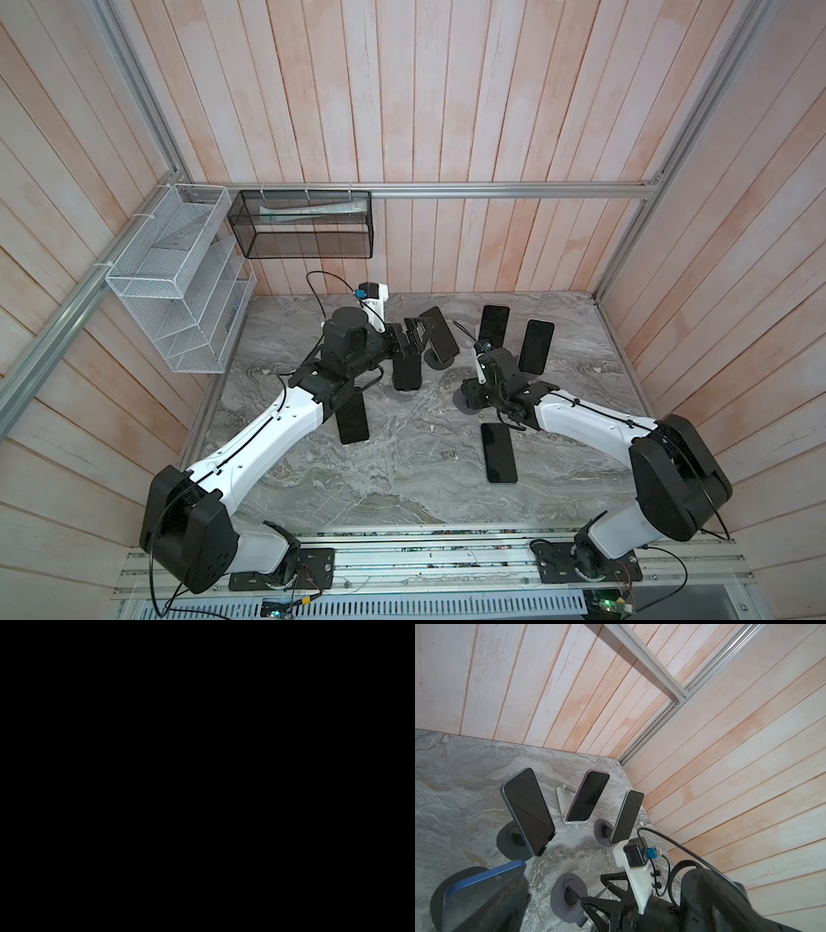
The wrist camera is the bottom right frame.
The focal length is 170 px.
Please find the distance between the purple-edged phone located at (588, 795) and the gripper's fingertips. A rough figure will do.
35cm
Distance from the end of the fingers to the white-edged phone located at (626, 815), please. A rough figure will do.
38cm
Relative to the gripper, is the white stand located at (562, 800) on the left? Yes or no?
yes
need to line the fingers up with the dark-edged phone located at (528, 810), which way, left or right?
left
